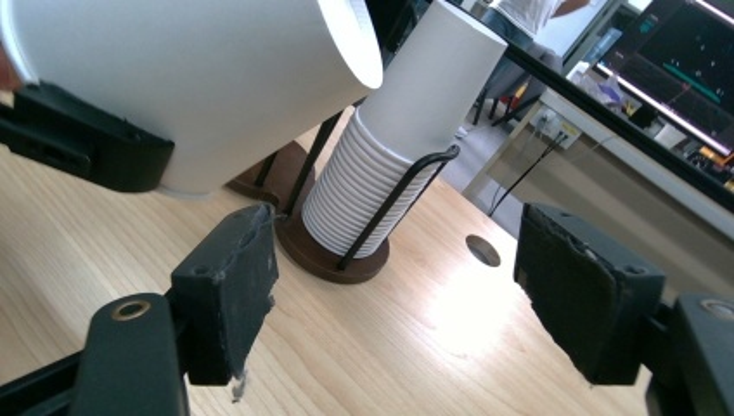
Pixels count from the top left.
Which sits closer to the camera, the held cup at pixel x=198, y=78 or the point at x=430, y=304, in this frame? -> held cup at pixel x=198, y=78
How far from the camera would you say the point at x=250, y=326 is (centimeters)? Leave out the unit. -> 7.8
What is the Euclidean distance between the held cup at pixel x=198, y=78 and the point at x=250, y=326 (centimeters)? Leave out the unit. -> 6.9
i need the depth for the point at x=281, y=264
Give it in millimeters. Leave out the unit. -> 289
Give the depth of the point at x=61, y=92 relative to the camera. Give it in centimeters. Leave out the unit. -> 10.8
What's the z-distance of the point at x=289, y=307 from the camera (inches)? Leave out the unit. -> 10.4
